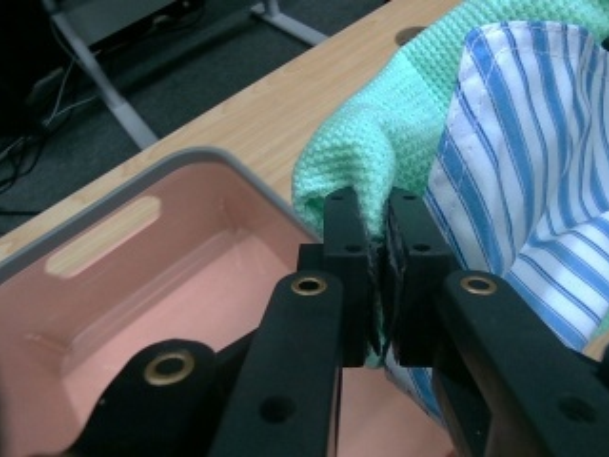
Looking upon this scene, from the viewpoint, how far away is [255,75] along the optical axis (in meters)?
1.65

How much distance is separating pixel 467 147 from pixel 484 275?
0.05m

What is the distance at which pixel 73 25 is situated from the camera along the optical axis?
1.44m

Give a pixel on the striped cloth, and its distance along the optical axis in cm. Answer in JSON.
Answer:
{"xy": [566, 179], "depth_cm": 12.6}

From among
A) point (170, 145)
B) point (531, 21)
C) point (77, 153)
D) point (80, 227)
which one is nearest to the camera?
point (531, 21)

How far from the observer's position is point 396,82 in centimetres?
13.2

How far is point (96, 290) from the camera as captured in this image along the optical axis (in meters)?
0.31

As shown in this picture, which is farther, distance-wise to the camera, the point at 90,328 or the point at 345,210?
the point at 90,328

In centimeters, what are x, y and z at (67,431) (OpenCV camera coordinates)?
(-14.8, 12.8, 27.2)

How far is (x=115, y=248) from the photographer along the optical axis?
306mm

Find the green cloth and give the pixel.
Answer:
(385, 122)

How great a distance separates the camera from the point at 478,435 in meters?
0.06

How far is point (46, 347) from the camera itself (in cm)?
30.4

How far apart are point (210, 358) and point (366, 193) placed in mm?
54

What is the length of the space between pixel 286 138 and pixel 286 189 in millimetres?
68

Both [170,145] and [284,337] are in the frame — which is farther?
[170,145]

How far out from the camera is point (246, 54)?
68.78 inches

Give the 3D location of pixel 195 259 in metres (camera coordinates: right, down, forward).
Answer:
(-0.088, 0.025, 0.345)

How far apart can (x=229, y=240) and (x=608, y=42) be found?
28.8 cm
